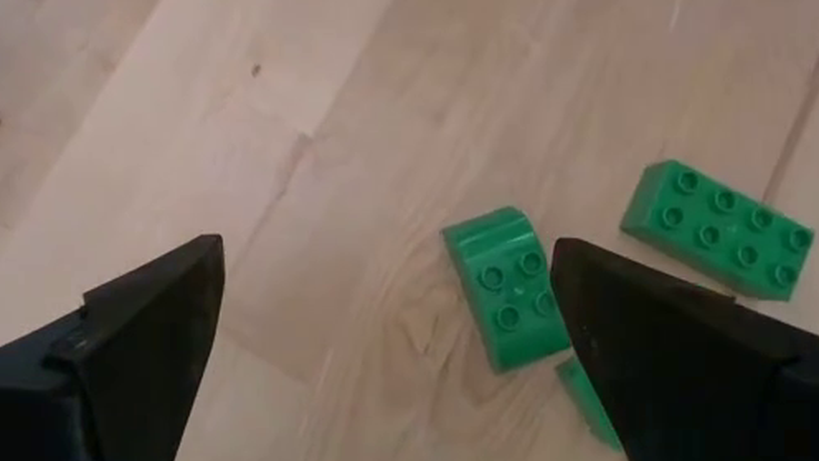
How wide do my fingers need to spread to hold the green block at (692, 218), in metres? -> 0.033 meters
